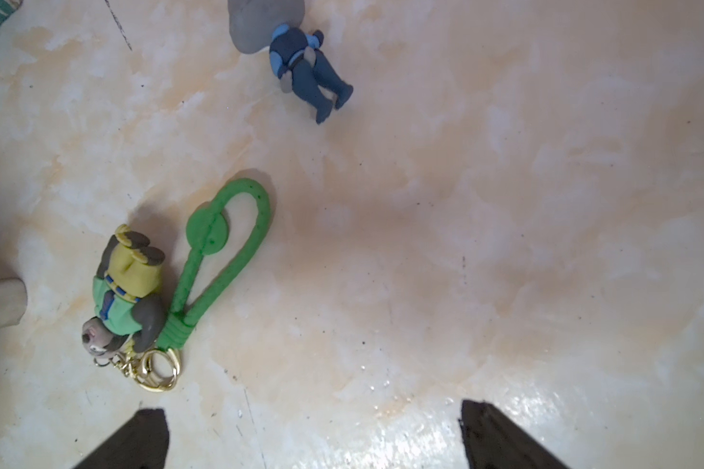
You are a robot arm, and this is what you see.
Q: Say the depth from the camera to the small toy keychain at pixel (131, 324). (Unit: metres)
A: 0.158 metres
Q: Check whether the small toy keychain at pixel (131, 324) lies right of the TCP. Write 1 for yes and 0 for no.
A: 0
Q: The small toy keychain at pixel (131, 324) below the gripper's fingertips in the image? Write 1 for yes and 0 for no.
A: 0
